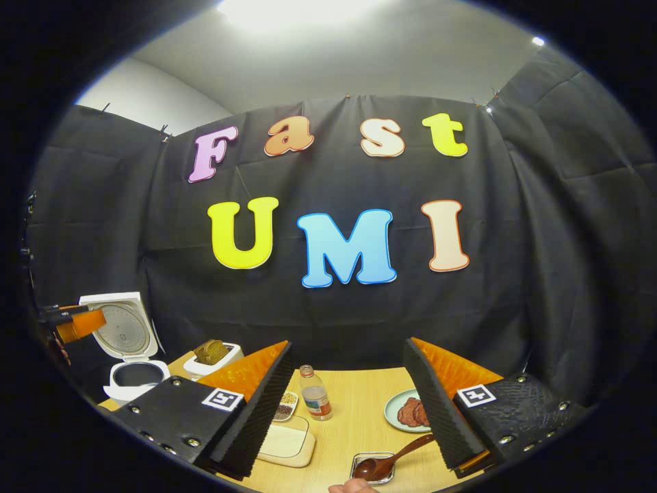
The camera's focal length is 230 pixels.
| depth of the surface at (x=248, y=170) (millimetres) | 837 |
| the surface at (x=384, y=350) depth estimate (millimetres) | 713 |
| the surface at (x=361, y=107) range from camera (millimetres) | 830 |
| the surface at (x=178, y=319) depth from viewpoint (millimetres) | 779 |
| measured distance the surface at (x=178, y=319) to the surface at (x=288, y=280) (millimetres) | 591 |
| the surface at (x=165, y=314) z distance from camera (millimetres) | 749 |
| range to the surface at (x=288, y=280) (millimetres) | 782 |
| the surface at (x=399, y=315) camera distance (millimetres) | 719 |
